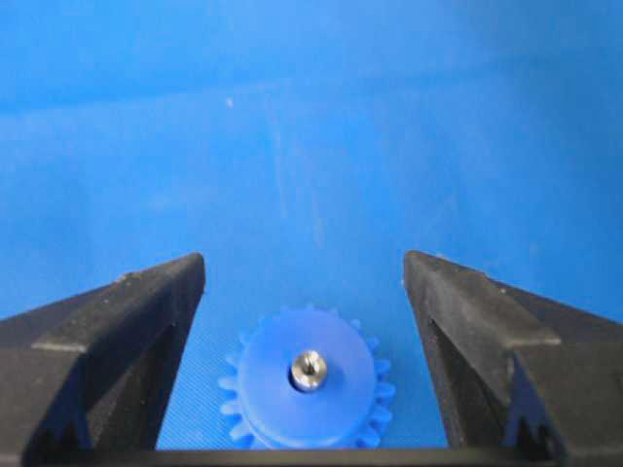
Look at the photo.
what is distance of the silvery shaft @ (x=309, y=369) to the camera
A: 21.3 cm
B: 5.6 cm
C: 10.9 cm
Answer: A
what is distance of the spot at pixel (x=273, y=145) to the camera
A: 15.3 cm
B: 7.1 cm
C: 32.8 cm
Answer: C
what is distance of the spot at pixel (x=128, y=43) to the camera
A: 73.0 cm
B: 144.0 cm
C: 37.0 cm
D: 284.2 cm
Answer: C
